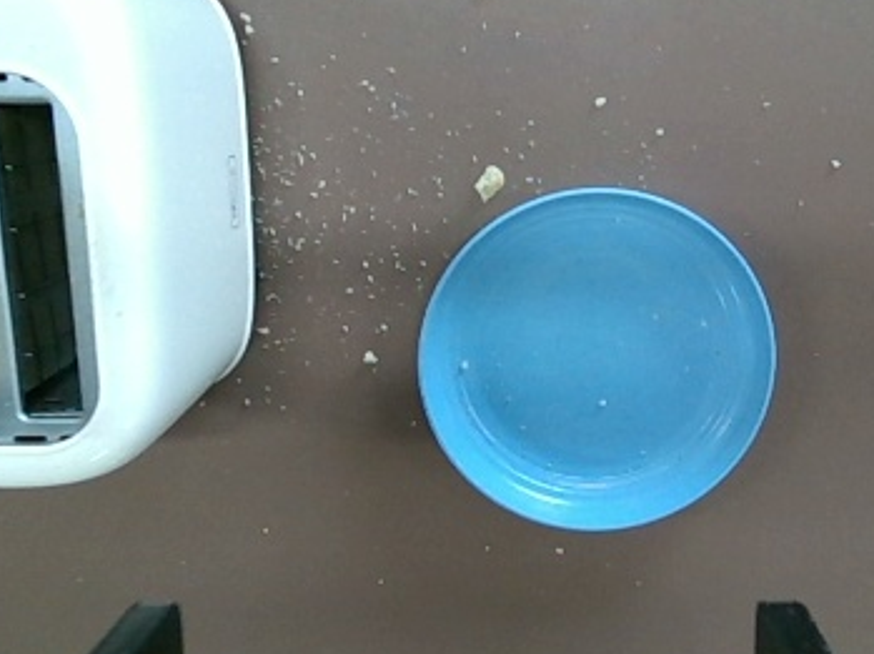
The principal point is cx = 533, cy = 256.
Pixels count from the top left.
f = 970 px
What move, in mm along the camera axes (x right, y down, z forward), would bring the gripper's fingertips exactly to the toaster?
[-148, -96, 213]
